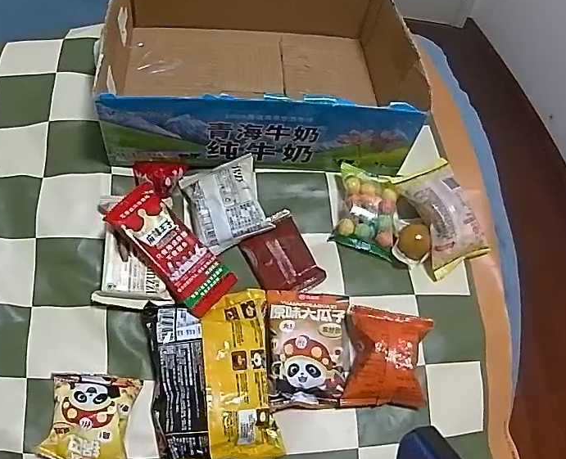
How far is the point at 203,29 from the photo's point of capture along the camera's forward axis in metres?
0.56

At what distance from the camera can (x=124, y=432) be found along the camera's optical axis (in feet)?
1.11

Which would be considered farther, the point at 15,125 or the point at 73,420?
the point at 15,125

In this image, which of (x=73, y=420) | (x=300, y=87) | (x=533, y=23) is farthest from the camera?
(x=533, y=23)

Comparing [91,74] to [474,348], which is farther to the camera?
[91,74]

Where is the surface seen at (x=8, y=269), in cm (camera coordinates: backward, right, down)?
(-37.2, -22.7, 3.0)

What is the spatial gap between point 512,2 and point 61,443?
2.37m

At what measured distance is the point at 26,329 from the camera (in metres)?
0.35

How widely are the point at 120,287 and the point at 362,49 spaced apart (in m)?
0.40

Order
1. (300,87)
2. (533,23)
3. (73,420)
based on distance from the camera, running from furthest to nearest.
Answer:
1. (533,23)
2. (300,87)
3. (73,420)

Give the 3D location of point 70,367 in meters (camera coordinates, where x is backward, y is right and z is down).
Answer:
(-0.352, -0.163, 0.106)

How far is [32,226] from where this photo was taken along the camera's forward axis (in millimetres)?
397

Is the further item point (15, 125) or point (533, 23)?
point (533, 23)

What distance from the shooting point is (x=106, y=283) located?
39.0cm

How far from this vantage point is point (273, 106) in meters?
0.40

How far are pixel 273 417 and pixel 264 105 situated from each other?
0.24 metres

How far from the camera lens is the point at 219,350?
38.3 centimetres

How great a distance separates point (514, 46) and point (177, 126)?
2.13 meters

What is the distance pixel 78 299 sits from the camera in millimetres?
379

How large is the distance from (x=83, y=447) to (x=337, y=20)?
21.35 inches

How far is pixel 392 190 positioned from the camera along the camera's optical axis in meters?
0.48

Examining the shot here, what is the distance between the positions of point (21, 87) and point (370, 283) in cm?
39.7

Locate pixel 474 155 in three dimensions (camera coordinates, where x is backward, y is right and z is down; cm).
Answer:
(-52.9, 21.5, -8.5)
